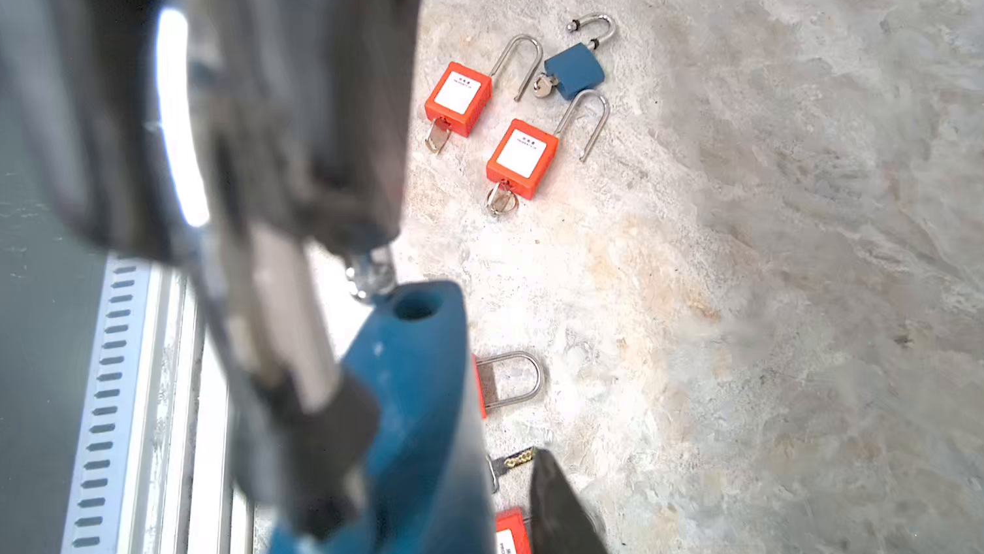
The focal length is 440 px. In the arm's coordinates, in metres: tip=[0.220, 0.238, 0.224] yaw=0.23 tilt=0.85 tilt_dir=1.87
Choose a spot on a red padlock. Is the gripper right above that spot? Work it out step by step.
Red padlock: at (461, 95)
Going straight down, the gripper lands at: (478, 437)
Error right in the image: about -0.008 m
Error up in the image: about 0.235 m
Image right, in the arm's axes = (cos(yaw), sin(yaw)) = (cos(0.23), sin(0.23)) = (0.974, 0.228)
Image up, in the arm's axes = (-sin(yaw), cos(yaw)) = (-0.228, 0.974)
Move = error right * image right + error up * image up = -0.008 * (0.974, 0.228) + 0.235 * (-0.228, 0.974) = (-0.061, 0.227) m
New position = tip + move = (0.220, 0.238) + (-0.061, 0.227) = (0.159, 0.465) m
Length of the move = sqrt((-0.061)^2 + 0.227^2) = 0.235 m
Lined up (within 0.02 m)? 0.235 >= 0.02, so no
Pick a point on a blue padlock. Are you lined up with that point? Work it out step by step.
Blue padlock: at (569, 70)
Going straight down, the gripper lands at: (478, 437)
Error right in the image: about 0.081 m
Error up in the image: about 0.255 m
Image right, in the arm's axes = (cos(yaw), sin(yaw)) = (cos(0.23), sin(0.23)) = (0.974, 0.228)
Image up, in the arm's axes = (-sin(yaw), cos(yaw)) = (-0.228, 0.974)
Move = error right * image right + error up * image up = 0.081 * (0.974, 0.228) + 0.255 * (-0.228, 0.974) = (0.021, 0.267) m
New position = tip + move = (0.220, 0.238) + (0.021, 0.267) = (0.241, 0.505) m
Length of the move = sqrt(0.021^2 + 0.267^2) = 0.268 m
Lined up (within 0.02 m)? 0.268 >= 0.02, so no
